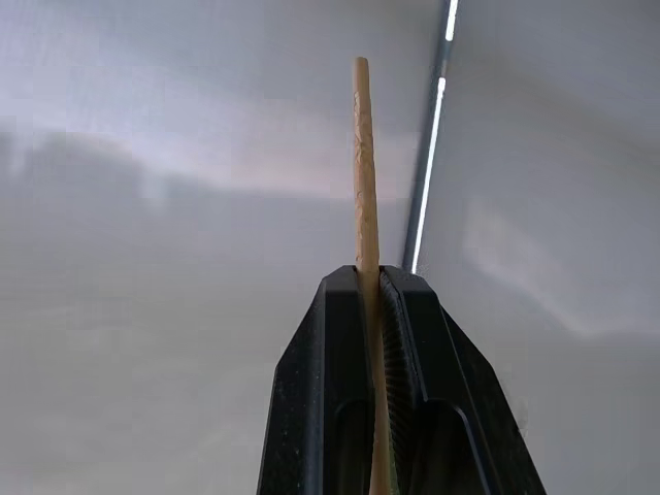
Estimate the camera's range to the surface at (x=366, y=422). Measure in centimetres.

6.1 centimetres

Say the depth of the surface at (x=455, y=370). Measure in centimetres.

6.4 centimetres

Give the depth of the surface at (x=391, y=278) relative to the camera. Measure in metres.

0.084 metres

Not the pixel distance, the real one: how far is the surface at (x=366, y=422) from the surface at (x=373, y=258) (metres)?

0.042 metres

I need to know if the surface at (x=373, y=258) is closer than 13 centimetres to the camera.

yes

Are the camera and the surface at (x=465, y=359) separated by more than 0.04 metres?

yes

